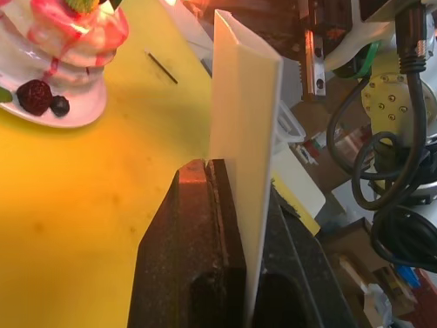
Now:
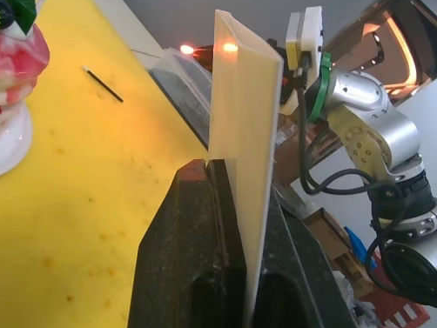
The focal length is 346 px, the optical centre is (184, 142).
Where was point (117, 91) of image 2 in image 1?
[173, 74]
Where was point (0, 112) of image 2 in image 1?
[88, 74]
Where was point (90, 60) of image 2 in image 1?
[151, 45]
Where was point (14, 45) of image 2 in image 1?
[106, 18]
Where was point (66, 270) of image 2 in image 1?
[130, 207]
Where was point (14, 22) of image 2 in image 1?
[107, 0]
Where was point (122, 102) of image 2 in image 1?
[176, 83]
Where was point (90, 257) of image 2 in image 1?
[149, 202]
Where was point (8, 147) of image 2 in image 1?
[89, 105]
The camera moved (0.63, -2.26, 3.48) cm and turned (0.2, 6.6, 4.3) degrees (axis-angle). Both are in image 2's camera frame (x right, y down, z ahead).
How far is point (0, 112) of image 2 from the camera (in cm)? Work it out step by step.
In image 1: (88, 74)
Lens distortion: small
With the camera's turn undone = (88, 74) rotated by (-0.2, -6.6, -4.3) degrees = (38, 82)
Disparity in x = 38 - 0 = 38 px
Pixels from centre = 38 - 184 = -146 px
Depth = (focal length * move right - pixels from centre * move ahead) / disparity = (346 * 0.63 - (-146) * 3.48) / 38 = (217.98 - (-508.08)) / 38 = 726.06 / 38 = 19.1 cm
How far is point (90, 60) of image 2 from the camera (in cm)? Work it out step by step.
In image 1: (151, 45)
Lens distortion: small
With the camera's turn undone = (151, 45) rotated by (-0.2, -6.6, -4.3) degrees = (103, 49)
Disparity in x = 103 - 90 = 13 px
Pixels from centre = 103 - 184 = -81 px
Depth = (focal length * move right - pixels from centre * move ahead) / disparity = (346 * 0.63 - (-81) * 3.48) / 13 = (217.98 - (-281.88)) / 13 = 499.86 / 13 = 38.5 cm
